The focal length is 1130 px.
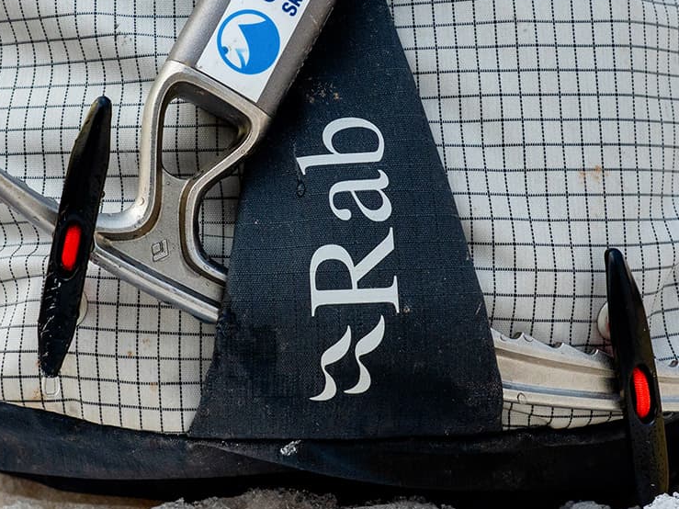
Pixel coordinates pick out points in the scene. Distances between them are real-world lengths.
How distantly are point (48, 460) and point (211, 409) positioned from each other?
0.08 metres

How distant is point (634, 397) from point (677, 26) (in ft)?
0.47

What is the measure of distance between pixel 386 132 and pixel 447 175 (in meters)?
0.03

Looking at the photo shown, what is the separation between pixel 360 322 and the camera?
0.39 meters

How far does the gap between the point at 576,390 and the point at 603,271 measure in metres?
0.04

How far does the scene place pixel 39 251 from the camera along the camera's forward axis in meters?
0.41

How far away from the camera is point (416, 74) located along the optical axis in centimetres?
42

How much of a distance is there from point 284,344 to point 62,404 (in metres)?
0.09

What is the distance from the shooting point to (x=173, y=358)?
403mm

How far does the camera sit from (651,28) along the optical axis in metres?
0.43

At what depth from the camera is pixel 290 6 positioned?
0.39 m

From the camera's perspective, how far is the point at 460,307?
395mm

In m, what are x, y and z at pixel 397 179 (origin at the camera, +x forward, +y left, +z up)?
(0.40, -0.02, 0.03)

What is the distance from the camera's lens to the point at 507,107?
42 cm

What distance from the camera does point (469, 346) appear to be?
0.40 metres

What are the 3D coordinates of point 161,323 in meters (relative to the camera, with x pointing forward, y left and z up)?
(0.40, 0.06, -0.03)

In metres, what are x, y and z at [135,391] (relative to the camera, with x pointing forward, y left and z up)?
(0.40, 0.07, -0.05)

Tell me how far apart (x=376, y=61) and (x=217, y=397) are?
13 cm
